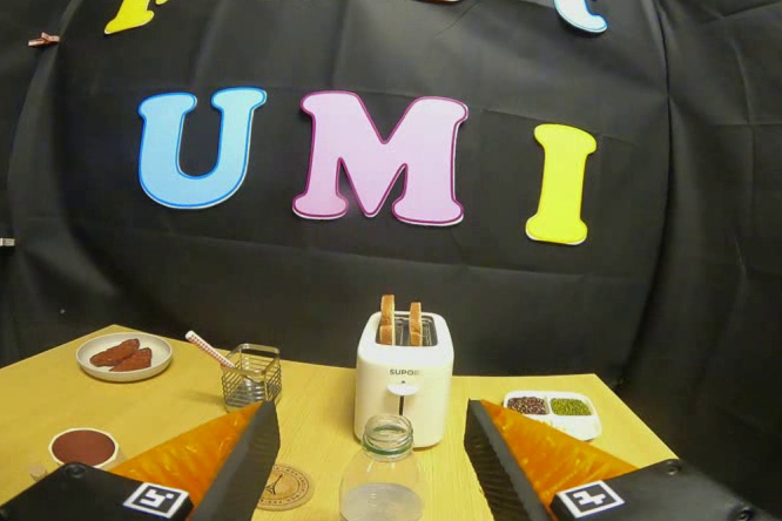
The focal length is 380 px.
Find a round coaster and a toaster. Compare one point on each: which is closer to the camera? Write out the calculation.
Round coaster: pixel (287, 493), depth ≈ 32.3 cm
Toaster: pixel (400, 370), depth ≈ 41.8 cm
Comparison: 32.3 < 41.8
Answer: round coaster
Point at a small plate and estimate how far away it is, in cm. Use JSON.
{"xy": [93, 346], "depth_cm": 61.9}
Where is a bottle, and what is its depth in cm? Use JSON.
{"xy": [381, 481], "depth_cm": 19.0}
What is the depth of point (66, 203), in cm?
82.1
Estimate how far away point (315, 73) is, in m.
0.753
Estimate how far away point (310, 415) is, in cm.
51.5
